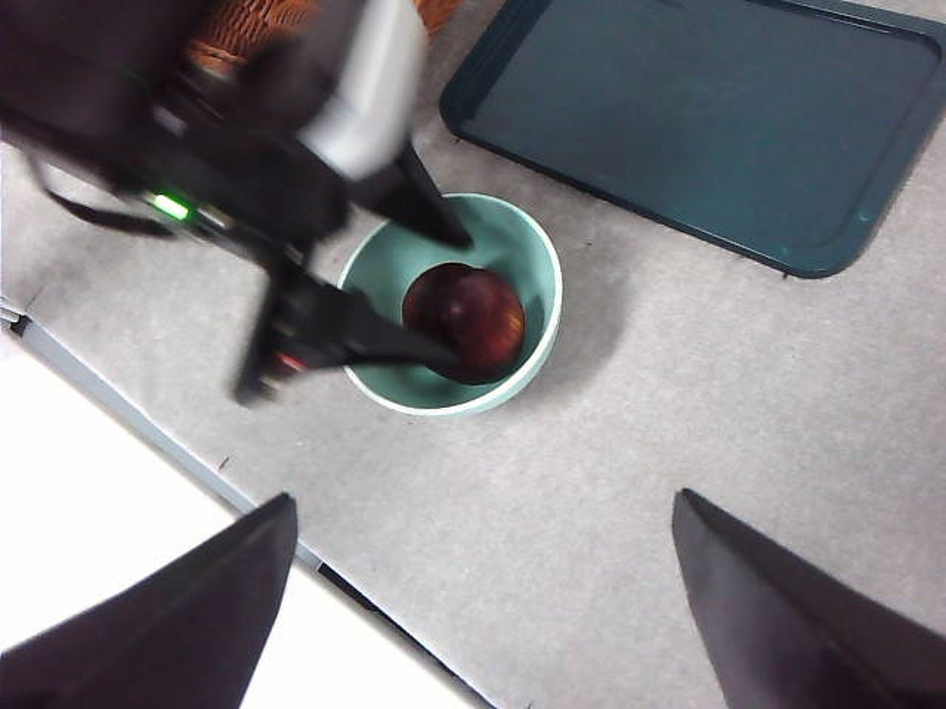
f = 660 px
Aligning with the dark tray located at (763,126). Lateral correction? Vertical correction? Slide 0.154 metres to the right and 0.055 metres up.
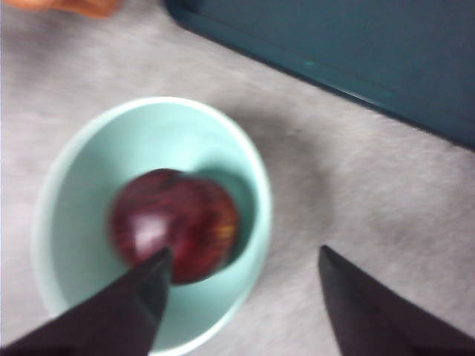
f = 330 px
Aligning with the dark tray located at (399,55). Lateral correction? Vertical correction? Slide 0.087 metres to the right and 0.067 metres up.
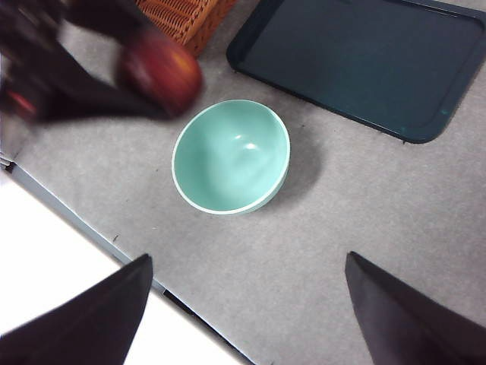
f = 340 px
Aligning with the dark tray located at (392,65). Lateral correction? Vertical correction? Slide 0.154 metres to the right and 0.055 metres up.
